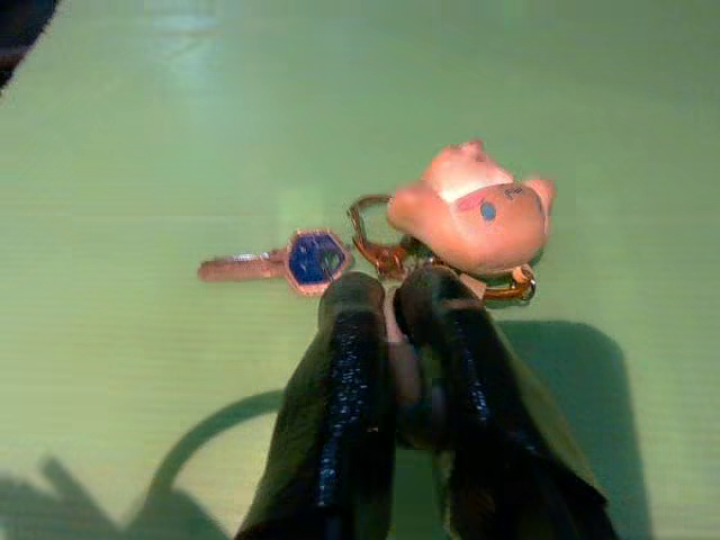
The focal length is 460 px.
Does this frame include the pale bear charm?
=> yes
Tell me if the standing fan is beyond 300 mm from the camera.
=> This image doesn't seem to have a standing fan in it.
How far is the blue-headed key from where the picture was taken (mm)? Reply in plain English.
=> It's about 133 mm away.
